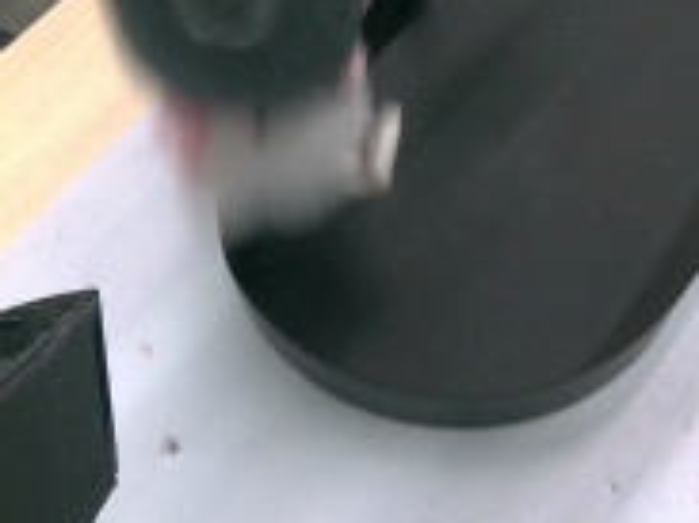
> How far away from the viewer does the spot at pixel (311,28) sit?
0.196 m
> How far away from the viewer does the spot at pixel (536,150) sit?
0.279 m
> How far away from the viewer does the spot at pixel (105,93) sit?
0.333 m
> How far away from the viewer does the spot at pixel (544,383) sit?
0.240 m
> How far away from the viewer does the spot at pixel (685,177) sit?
0.270 m
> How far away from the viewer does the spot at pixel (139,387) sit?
0.254 m
